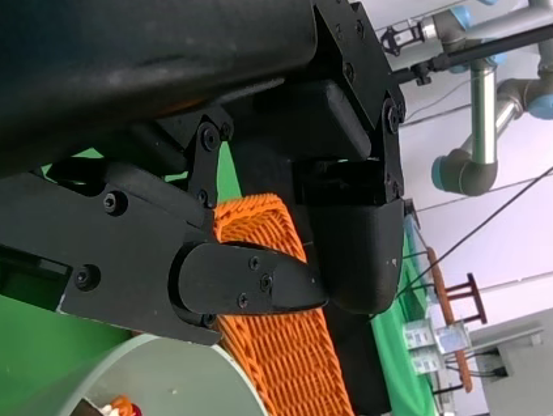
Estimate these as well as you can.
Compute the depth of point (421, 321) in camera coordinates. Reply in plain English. 981mm, roughly.
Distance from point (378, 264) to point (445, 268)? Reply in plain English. Just about 2030mm.
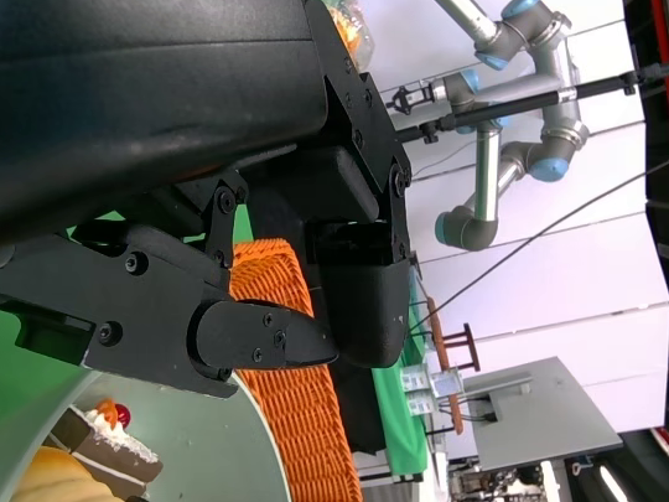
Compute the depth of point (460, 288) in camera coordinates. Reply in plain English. 2135mm, roughly.
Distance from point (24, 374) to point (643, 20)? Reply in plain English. Just about 4401mm.
